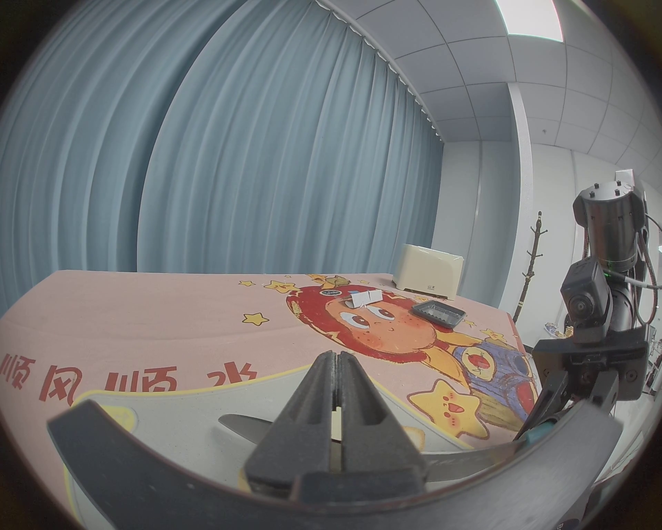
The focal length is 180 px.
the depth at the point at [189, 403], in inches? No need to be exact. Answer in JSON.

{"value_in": 3}

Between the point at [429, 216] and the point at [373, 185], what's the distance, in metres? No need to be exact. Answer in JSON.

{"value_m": 1.43}

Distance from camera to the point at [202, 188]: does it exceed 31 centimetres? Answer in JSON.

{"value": true}

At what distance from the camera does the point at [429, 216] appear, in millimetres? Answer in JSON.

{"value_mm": 2373}

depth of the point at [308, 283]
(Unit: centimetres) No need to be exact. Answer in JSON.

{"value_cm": 47}

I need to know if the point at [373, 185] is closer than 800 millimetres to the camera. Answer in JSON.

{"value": false}

